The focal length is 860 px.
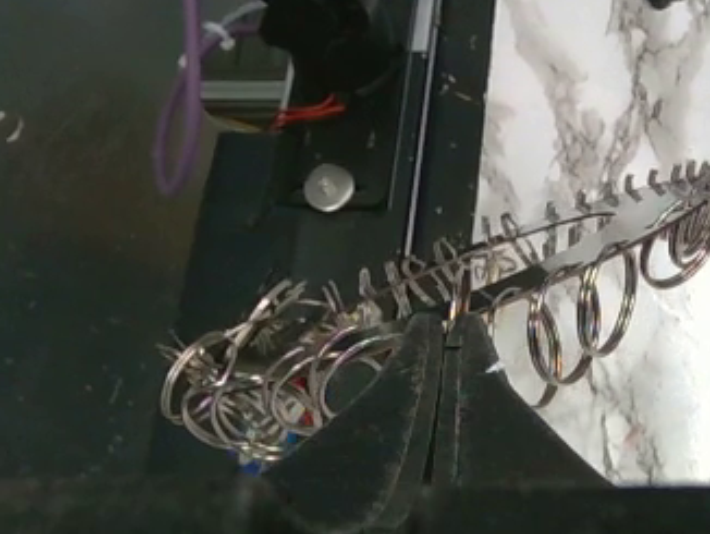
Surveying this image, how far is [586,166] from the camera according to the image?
1.566 feet

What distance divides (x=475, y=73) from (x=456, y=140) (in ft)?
0.16

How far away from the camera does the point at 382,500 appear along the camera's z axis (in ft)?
0.24

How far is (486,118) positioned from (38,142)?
0.29 m

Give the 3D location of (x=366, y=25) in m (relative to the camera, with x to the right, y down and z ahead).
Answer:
(0.006, -0.123, 0.434)

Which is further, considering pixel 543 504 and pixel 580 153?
pixel 580 153

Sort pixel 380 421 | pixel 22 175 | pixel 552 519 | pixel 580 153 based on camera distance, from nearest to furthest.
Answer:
pixel 552 519, pixel 380 421, pixel 580 153, pixel 22 175

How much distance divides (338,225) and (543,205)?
118 mm

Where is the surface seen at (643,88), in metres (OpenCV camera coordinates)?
(0.171, -0.106, 0.485)

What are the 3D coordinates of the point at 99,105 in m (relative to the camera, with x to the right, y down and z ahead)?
(-0.162, -0.104, 0.574)

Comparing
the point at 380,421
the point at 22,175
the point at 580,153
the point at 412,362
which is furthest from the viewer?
the point at 22,175

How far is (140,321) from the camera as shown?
1.675 feet

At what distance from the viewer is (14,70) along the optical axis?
1.974ft

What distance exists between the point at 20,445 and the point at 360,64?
0.919 ft

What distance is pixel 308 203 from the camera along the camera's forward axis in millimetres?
507

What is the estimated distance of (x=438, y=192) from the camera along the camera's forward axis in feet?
1.64

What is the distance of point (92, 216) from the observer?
0.54m

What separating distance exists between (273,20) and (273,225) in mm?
119

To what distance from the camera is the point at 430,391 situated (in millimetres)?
106

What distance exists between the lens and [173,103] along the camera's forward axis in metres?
0.56

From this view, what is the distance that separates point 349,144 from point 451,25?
10.8cm

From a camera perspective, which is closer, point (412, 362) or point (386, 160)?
point (412, 362)

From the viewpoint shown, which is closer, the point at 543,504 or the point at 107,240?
the point at 543,504
